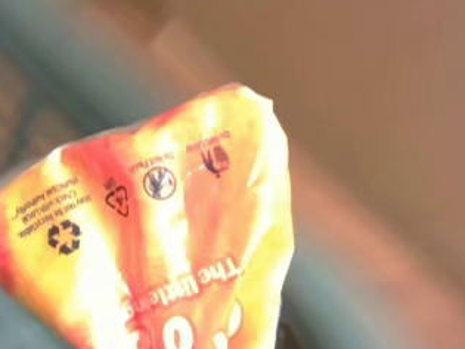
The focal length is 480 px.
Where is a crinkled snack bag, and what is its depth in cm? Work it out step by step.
Position in the image: (135, 237)
Edges: (80, 348), (288, 180)
Size in pixels = sqrt((288 - 80)**2 + (348 - 180)**2) = 267 px
Physical size ~ 4.1 cm
Depth = focal length * physical size / size in pixels = 480 * 4.1 / 267 = 7.4 cm
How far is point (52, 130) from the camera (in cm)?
48.6
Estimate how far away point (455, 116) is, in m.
0.47
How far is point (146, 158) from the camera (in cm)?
7.7
